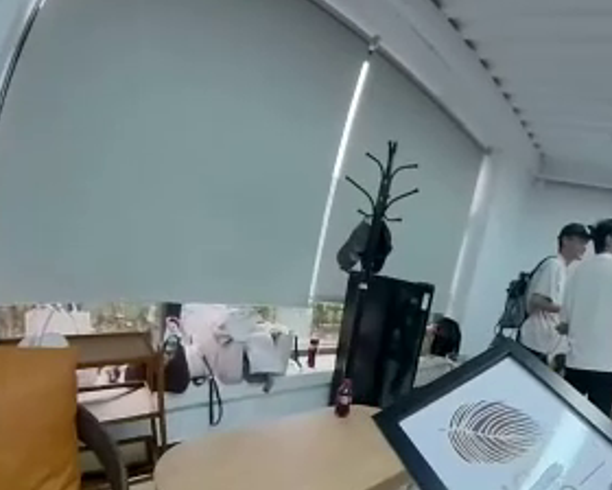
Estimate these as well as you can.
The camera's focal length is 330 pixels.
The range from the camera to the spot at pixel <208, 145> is 177 centimeters.
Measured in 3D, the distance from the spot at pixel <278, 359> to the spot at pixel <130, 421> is 85 centimeters.
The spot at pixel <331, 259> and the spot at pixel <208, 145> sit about 99 centimeters from each other.
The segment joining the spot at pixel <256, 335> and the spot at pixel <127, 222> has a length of 83 centimeters.
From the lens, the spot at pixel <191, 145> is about 173 centimeters away.
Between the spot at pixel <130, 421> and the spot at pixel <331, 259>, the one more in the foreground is the spot at pixel <130, 421>.
